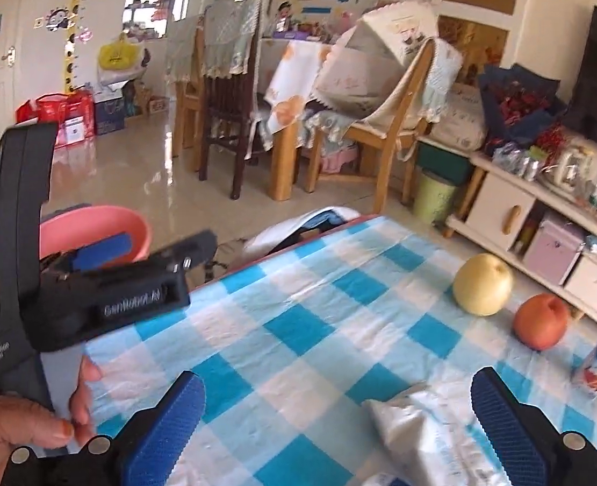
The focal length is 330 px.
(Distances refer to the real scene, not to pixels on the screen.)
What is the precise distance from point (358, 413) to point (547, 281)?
1.324m

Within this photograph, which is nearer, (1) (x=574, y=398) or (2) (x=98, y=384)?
(2) (x=98, y=384)

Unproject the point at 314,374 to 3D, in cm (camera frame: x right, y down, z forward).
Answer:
(1.3, 12.2, 29.2)

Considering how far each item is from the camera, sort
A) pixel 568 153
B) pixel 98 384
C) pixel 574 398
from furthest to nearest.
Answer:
pixel 568 153 > pixel 574 398 > pixel 98 384

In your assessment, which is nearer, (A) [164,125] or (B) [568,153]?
(B) [568,153]

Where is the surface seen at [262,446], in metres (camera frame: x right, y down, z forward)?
(-0.033, 0.157, 0.224)

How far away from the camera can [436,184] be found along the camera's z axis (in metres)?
1.512

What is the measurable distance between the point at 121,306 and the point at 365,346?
0.261 meters

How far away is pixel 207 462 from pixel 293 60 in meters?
1.397

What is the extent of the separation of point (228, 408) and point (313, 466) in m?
0.085

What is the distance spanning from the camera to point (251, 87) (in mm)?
1274

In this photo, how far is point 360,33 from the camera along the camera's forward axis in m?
1.166

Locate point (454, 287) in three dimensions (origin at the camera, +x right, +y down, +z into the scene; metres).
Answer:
(0.202, 0.055, 0.394)

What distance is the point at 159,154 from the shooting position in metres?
2.132

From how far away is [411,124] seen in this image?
149.8cm

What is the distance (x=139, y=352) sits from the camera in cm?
28.3

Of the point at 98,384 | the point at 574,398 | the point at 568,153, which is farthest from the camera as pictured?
the point at 568,153

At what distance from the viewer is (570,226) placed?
3.482ft

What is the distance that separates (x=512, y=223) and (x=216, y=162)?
169.6 centimetres

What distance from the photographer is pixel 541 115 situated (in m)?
1.061

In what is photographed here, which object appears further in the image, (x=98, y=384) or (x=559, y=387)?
(x=559, y=387)

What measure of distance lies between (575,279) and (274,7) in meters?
2.885

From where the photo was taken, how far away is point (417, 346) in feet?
1.091
